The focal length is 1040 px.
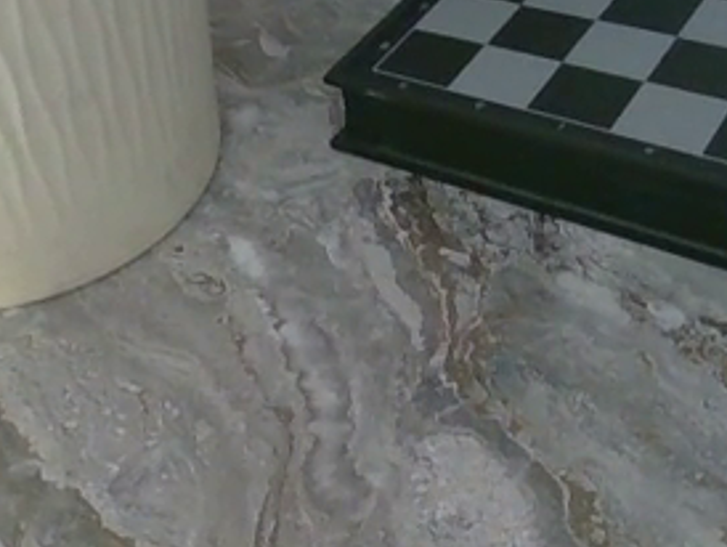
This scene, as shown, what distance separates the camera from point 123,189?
46.1cm

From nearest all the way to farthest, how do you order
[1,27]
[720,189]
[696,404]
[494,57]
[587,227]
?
[1,27] < [696,404] < [720,189] < [587,227] < [494,57]

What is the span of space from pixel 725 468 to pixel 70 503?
0.247m

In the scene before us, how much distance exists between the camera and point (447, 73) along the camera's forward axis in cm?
51.4

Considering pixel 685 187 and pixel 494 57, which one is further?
pixel 494 57

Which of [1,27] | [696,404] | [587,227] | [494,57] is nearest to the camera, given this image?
[1,27]

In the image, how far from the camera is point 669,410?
1.350 ft

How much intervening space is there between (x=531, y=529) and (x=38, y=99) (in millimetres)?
249

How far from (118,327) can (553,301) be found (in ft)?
0.630

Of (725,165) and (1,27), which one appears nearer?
(1,27)

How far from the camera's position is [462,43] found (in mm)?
531

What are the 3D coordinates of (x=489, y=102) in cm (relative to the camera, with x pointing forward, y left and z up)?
(49.5, -5.7, 7.8)

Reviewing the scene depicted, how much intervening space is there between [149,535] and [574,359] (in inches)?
7.27

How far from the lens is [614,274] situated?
467 mm

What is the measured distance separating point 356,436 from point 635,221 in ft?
0.536

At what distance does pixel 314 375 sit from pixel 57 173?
138 millimetres

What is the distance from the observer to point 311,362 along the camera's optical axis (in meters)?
0.440

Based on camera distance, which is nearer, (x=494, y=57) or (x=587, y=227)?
(x=587, y=227)

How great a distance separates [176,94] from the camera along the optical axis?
46.9cm

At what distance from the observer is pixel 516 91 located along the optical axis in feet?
1.634

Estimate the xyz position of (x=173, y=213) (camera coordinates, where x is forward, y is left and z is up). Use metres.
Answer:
(0.500, 0.093, 0.029)

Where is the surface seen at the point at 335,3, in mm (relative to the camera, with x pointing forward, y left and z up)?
(650, 19, 164)

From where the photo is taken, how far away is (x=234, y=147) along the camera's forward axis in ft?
1.812
